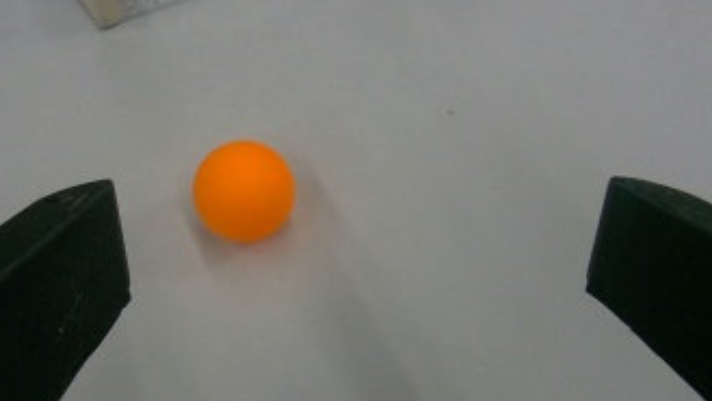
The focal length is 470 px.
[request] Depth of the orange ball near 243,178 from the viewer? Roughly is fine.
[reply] 17 centimeters.
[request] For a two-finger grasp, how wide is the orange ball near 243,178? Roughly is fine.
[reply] 4 centimeters.
